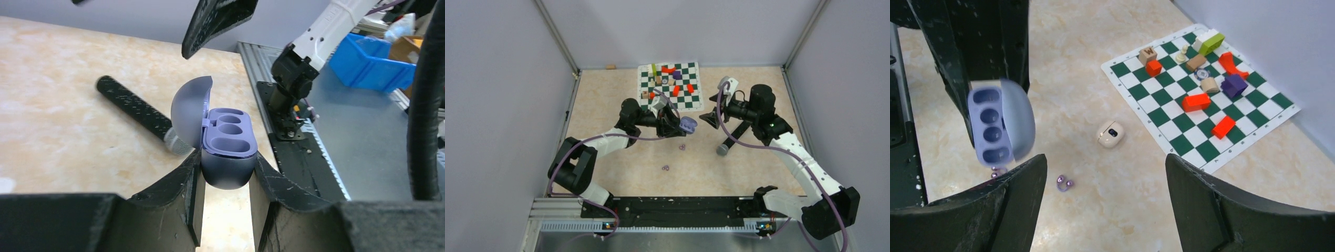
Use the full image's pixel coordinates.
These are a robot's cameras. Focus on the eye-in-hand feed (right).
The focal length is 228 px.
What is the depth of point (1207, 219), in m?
0.087
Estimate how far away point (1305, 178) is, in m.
0.433
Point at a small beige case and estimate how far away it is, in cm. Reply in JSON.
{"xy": [1110, 132], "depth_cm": 43.0}
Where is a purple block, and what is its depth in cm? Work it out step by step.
Position in the image: (1233, 85)
Edge pixels: (1225, 77), (1241, 93)
Span in pixels = √((1241 − 1225)² + (93 − 77)²) = 23 px
Real span ≈ 4.9 cm
Distance from the camera = focal length × real span / span in pixels = 228 × 4.9 / 23 = 48.6 cm
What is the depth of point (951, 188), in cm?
39.1
